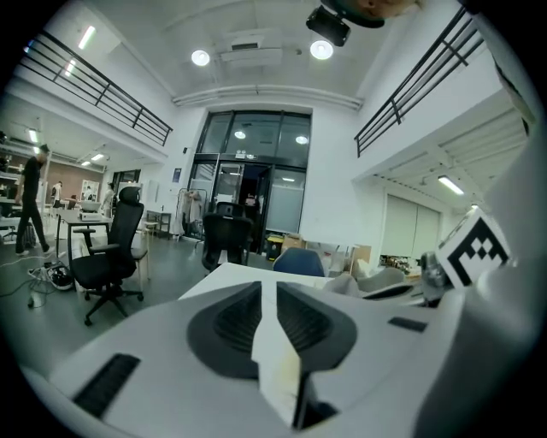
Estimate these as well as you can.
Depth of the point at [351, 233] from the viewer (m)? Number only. 3.0
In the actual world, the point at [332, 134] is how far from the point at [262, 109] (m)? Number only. 2.3
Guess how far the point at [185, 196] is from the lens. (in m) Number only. 3.1
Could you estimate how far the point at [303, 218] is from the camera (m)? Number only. 3.1
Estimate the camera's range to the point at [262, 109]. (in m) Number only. 3.4
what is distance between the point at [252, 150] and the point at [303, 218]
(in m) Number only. 2.5
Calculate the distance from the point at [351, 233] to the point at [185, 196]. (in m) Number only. 4.5
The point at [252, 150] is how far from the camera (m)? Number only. 3.5
